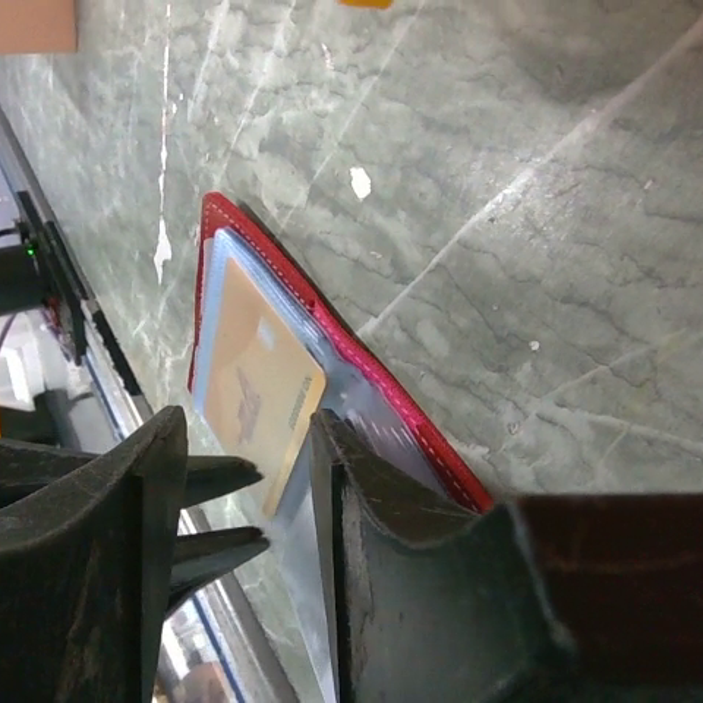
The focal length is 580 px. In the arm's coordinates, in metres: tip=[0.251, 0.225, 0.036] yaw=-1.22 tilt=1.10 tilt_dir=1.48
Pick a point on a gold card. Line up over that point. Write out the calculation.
Gold card: at (264, 377)
Where the gripper would land: (312, 395)
Error right in the picture ~ -0.026 m
Error up in the picture ~ -0.007 m (measured in the arm's xy plane; from this camera angle, the point appears above the landing spot)
Picture right, in the arm's axes = (cos(yaw), sin(yaw)) = (cos(-1.22), sin(-1.22)) = (0.344, -0.939)
Picture up, in the arm's axes = (-sin(yaw), cos(yaw)) = (0.939, 0.344)
Move = error right * picture right + error up * picture up = -0.026 * (0.344, -0.939) + (-0.007) * (0.939, 0.344) = (-0.016, 0.022) m
Target = tip + move = (0.251, 0.225) + (-0.016, 0.022) = (0.235, 0.247) m
Length of the move = sqrt((-0.016)**2 + 0.022**2) = 0.027 m
Lined up to begin with (within 0.02 m)? 0.027 >= 0.02, so no
